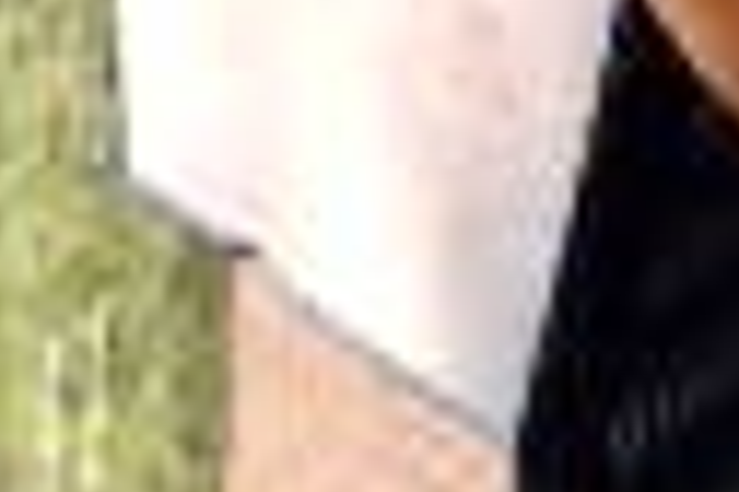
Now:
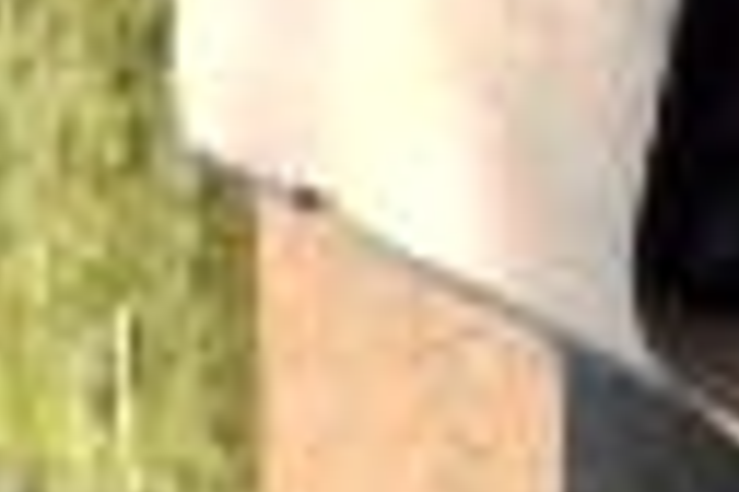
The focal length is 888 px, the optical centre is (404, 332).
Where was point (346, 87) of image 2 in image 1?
[285, 133]
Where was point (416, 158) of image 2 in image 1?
[353, 219]
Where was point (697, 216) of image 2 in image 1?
[613, 381]
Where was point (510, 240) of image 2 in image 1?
[446, 322]
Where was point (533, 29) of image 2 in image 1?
[482, 94]
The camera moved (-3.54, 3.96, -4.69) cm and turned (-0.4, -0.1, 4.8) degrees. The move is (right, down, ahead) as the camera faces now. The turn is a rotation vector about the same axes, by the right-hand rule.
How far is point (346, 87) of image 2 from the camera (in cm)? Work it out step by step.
In image 1: (285, 133)
Lens distortion: small
With the camera's turn undone = (285, 133) rotated by (0.4, 0.1, -4.8) degrees = (270, 137)
Parallax in x = 270 - 346 = -76 px
Pixels from centre = 270 - 404 = -134 px
Depth = (focal length × move right - pixels from centre × move ahead) / parallax = (888 × (-3.54) - (-134) × (-4.69)) / (-76) = (-3143.52 - 628.46) / (-76) = -3771.98 / (-76) = 49.6 cm
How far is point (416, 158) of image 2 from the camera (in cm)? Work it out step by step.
In image 1: (353, 219)
Lens distortion: small
With the camera's turn undone = (353, 219) rotated by (0.4, 0.1, -4.8) degrees = (345, 217)
Parallax in x = 345 - 416 = -71 px
Pixels from centre = 345 - 404 = -59 px
Depth = (focal length × move right - pixels from centre × move ahead) / parallax = (888 × (-3.54) - (-59) × (-4.69)) / (-71) = (-3143.52 - 276.71) / (-71) = -3420.23 / (-71) = 48.2 cm
